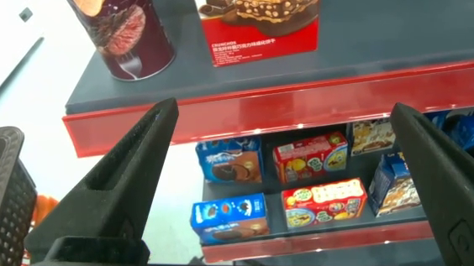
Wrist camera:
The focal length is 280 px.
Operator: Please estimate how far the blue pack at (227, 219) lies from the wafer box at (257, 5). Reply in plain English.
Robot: The Euclidean distance from the blue pack at (227, 219) to the wafer box at (257, 5) measures 38.5 centimetres.
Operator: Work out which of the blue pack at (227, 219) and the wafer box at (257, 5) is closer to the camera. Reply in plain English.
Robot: Between the blue pack at (227, 219) and the wafer box at (257, 5), the one that comes first in depth is the wafer box.
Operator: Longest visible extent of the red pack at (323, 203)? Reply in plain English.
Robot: The real-world length of the red pack at (323, 203) comes to approximately 14.7 centimetres.
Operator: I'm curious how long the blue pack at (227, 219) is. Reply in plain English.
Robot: The span of the blue pack at (227, 219) along its longest direction is 13.4 centimetres.
